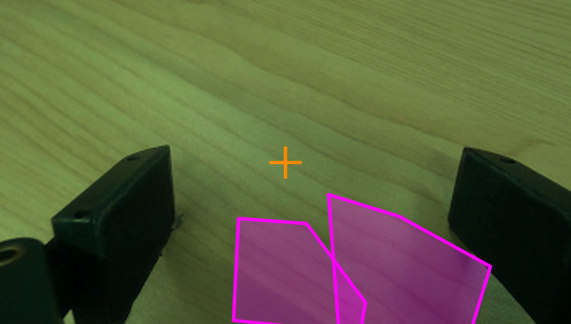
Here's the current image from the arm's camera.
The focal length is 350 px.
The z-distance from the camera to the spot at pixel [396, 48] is 5 in.
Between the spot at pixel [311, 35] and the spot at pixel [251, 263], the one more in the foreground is the spot at pixel [251, 263].
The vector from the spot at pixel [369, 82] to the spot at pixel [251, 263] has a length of 3 in.
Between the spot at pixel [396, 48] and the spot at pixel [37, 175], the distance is 5 in.
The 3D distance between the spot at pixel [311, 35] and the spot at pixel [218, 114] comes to 2 in.
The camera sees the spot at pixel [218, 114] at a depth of 5 in.
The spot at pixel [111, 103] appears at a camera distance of 5 in.
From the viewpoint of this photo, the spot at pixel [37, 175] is 4 in away.
